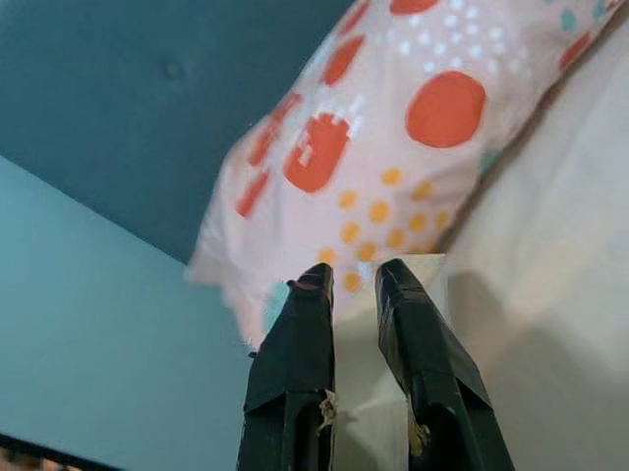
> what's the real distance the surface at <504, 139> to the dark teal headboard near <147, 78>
Roughly 474 millimeters in a straight line.
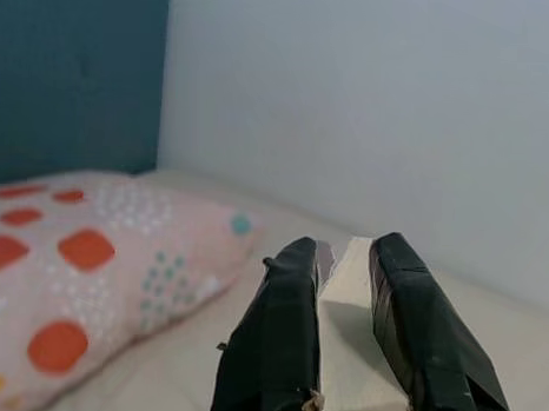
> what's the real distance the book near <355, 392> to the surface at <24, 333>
Roughly 495 millimeters in a straight line.
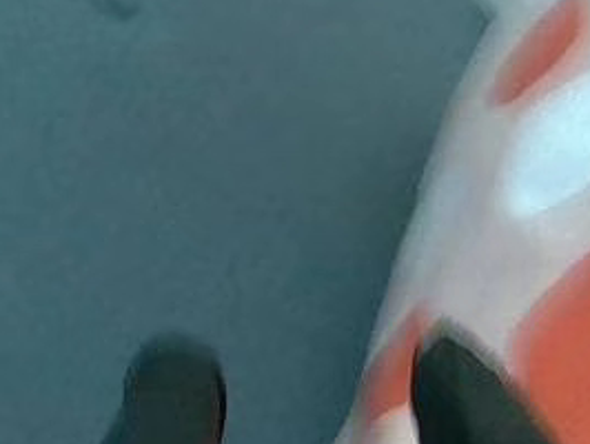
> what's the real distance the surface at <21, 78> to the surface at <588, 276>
Roughly 212 millimeters in a straight line.
